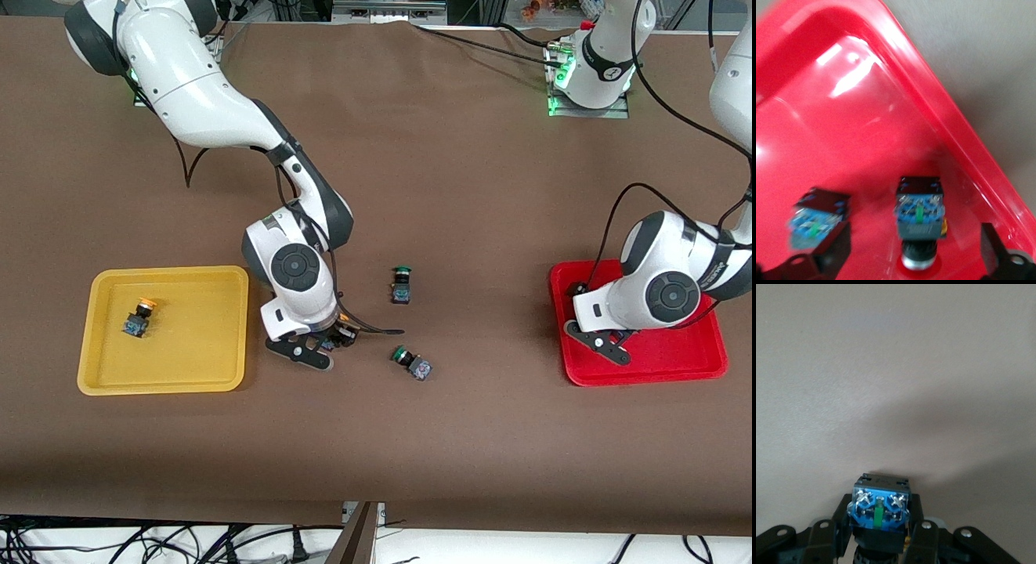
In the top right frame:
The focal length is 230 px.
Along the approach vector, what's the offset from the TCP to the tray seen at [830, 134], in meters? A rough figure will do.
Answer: 0.01 m.
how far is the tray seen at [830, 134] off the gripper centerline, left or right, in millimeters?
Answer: Left: 64 mm.
